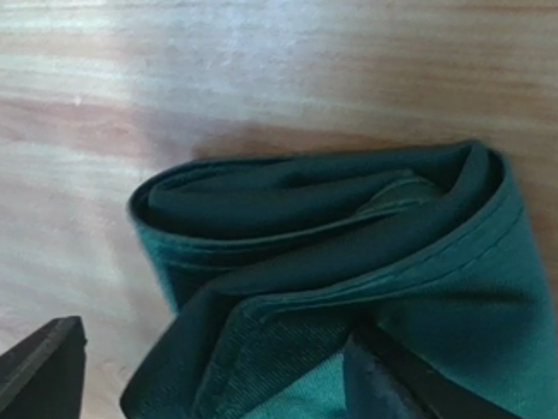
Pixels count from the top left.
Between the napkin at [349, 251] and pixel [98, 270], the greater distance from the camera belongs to pixel [98, 270].
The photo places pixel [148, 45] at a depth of sixteen centimetres.
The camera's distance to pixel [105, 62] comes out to seventeen centimetres.
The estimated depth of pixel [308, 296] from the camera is thirteen centimetres.
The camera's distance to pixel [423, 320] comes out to thirteen centimetres.
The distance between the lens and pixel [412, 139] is fourteen centimetres.
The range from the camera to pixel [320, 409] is fifteen centimetres.
